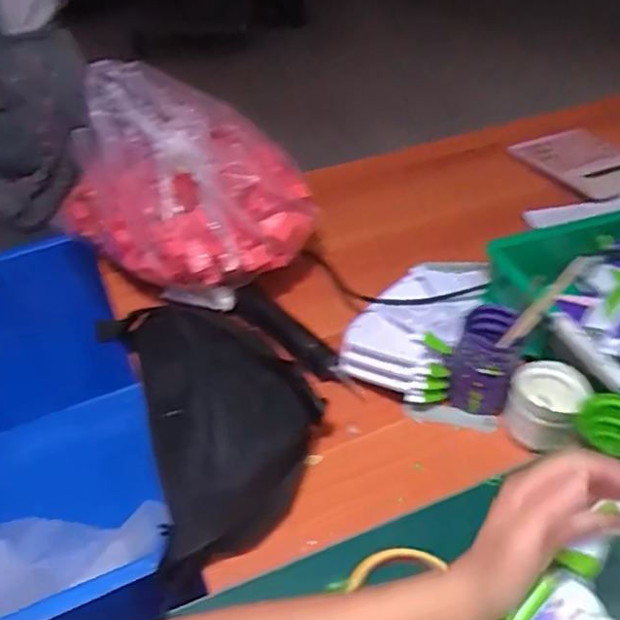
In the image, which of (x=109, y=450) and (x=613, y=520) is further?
(x=109, y=450)

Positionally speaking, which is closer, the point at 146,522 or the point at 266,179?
the point at 266,179

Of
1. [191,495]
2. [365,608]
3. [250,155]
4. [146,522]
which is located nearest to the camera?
[365,608]

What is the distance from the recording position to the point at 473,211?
36.10 inches

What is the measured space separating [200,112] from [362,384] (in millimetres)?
339

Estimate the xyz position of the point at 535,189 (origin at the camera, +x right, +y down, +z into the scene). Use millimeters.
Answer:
(345, -185, 926)

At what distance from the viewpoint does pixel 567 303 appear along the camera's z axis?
0.635 meters

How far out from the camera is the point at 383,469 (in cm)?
56.1

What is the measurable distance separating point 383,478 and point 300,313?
0.230m

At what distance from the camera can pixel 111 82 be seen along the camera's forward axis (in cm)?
62.7

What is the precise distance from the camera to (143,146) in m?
0.642

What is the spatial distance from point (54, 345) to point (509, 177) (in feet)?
2.653

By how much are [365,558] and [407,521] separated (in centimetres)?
5.4

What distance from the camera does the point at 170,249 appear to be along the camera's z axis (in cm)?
64.1

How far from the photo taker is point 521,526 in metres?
0.331

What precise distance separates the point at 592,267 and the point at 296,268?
0.349 metres

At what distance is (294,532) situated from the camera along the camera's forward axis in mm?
518

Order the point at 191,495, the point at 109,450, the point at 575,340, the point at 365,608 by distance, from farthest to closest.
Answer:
the point at 109,450 > the point at 575,340 > the point at 191,495 > the point at 365,608

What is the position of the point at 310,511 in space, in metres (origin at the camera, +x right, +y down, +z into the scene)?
(0.000, 0.180, 0.534)

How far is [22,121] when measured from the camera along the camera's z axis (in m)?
1.181

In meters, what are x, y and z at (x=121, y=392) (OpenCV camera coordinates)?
(-0.347, 0.151, 1.100)

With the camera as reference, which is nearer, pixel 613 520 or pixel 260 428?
pixel 613 520

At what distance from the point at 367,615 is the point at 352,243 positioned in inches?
21.59
